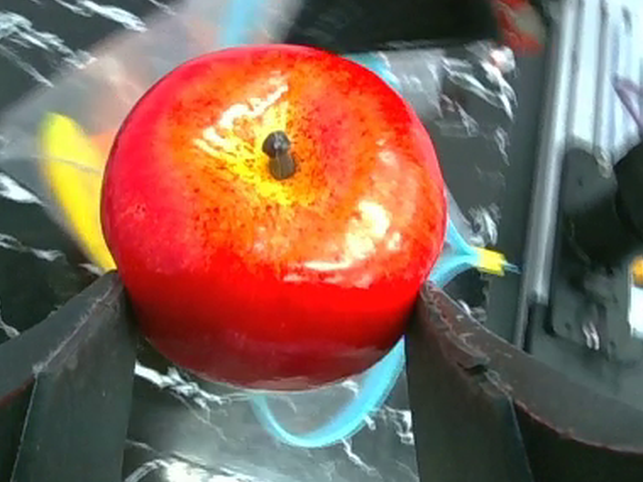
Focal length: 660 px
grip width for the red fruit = 69mm
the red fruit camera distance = 117mm
